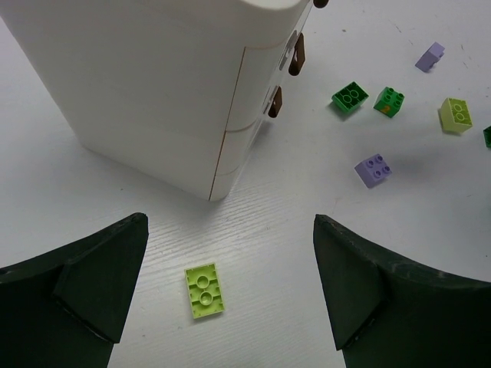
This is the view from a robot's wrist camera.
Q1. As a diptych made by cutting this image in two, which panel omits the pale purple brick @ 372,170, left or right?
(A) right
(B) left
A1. B

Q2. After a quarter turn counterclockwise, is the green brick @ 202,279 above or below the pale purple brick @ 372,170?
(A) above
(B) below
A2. B

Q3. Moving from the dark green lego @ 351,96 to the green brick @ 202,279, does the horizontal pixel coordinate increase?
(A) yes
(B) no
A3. B

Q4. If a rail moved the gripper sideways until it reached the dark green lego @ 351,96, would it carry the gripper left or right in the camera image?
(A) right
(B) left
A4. A

